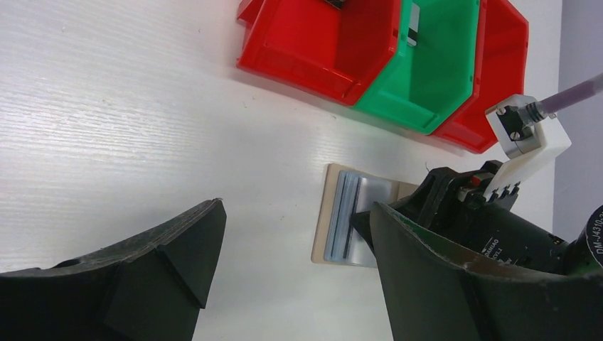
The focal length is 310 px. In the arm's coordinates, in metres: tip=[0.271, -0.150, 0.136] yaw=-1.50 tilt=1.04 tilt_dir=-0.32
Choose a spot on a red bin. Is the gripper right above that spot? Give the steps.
Red bin: pixel (319, 46)
Spot straight below the gripper: (218, 197)
Offset right in the image: about 0.100 m
Offset up in the image: about 0.152 m
Image right, in the arm's axes = (cos(yaw), sin(yaw)) = (cos(-1.50), sin(-1.50)) = (0.071, -0.997)
Image up, in the arm's axes = (-sin(yaw), cos(yaw)) = (0.997, 0.071)
Move = offset right * image right + offset up * image up = 0.100 * (0.071, -0.997) + 0.152 * (0.997, 0.071) = (0.159, -0.089) m
Target = tip + move = (0.271, -0.150) + (0.159, -0.089) = (0.430, -0.239) m
Length of the move = sqrt(0.159^2 + (-0.089)^2) = 0.182 m
Lined up (within 0.02 m)? 0.182 >= 0.02, so no
